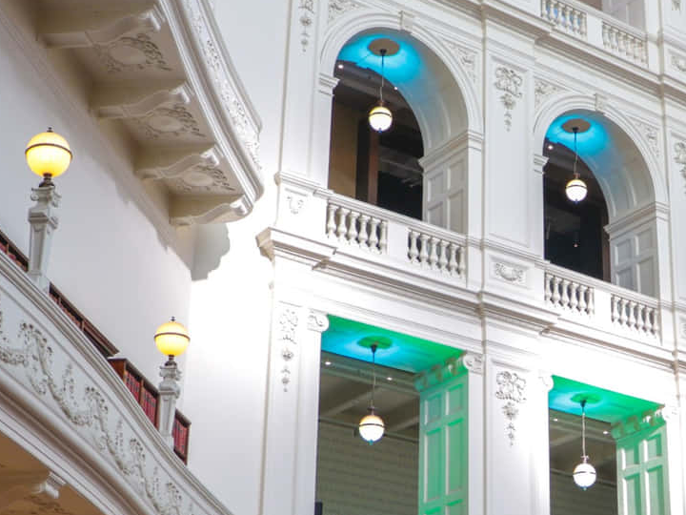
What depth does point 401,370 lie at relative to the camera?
18.8 m

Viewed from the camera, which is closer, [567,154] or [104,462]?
[104,462]

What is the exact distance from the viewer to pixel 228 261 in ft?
47.0

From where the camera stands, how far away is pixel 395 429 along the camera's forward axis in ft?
68.6

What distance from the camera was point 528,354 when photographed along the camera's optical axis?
16.0 m

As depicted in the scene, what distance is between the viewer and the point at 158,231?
13.3 meters

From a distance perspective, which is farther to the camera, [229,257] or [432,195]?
[432,195]

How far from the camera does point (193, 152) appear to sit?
501 inches

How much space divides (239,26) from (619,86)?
18.7ft

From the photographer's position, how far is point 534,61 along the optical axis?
17662 mm

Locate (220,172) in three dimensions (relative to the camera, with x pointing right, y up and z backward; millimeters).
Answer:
(-1080, 763, -13066)

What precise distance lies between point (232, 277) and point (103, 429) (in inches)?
204

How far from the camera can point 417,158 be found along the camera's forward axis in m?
21.0

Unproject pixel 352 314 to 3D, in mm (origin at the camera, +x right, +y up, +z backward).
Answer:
(103, -599, -14957)

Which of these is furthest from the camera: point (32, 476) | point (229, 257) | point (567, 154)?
point (567, 154)

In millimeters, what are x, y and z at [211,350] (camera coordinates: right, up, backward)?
(-1242, -895, -13788)

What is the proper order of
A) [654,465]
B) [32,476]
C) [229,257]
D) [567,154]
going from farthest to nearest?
[567,154] > [654,465] > [229,257] > [32,476]

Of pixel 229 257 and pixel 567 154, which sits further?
pixel 567 154

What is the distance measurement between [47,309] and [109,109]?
3958 millimetres

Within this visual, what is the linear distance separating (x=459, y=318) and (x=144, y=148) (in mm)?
4444

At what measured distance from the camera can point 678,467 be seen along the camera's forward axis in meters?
16.7

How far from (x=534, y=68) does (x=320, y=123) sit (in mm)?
3437

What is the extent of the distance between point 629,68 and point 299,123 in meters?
5.31
